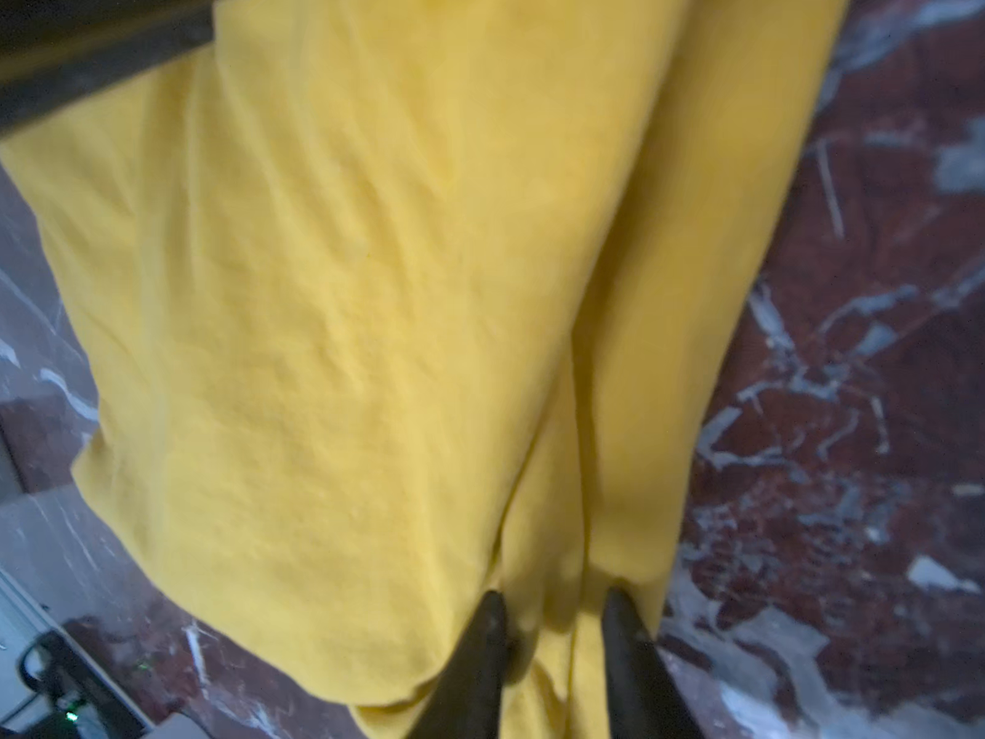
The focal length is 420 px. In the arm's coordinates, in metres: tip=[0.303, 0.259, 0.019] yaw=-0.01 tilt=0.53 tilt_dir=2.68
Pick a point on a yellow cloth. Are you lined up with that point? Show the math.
Yellow cloth: at (407, 232)
Spot straight below the gripper: (545, 610)
Offset right in the image: about -0.034 m
Offset up in the image: about 0.078 m
Image right, in the arm's axes = (cos(yaw), sin(yaw)) = (cos(-0.01), sin(-0.01)) = (1.000, -0.010)
Image up, in the arm's axes = (-sin(yaw), cos(yaw)) = (0.010, 1.000)
Move = offset right * image right + offset up * image up = -0.034 * (1.000, -0.010) + 0.078 * (0.010, 1.000) = (-0.033, 0.078) m
Goal = tip + move = (0.303, 0.259) + (-0.033, 0.078) = (0.270, 0.337) m
Distance to move = sqrt((-0.033)^2 + 0.078^2) = 0.085 m
Lined up (within 0.02 m)? 0.085 >= 0.02, so no
